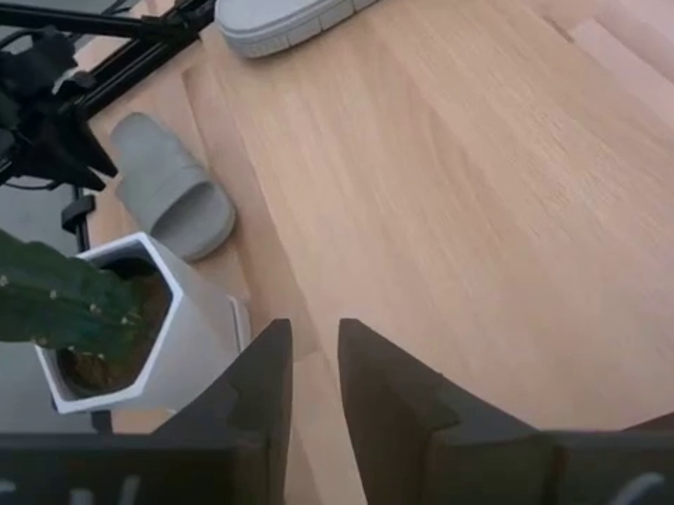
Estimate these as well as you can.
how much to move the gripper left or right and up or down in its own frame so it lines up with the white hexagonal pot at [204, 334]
left: 6.6 cm / down: 12.3 cm
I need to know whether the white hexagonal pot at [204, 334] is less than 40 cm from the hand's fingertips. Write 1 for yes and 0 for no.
1
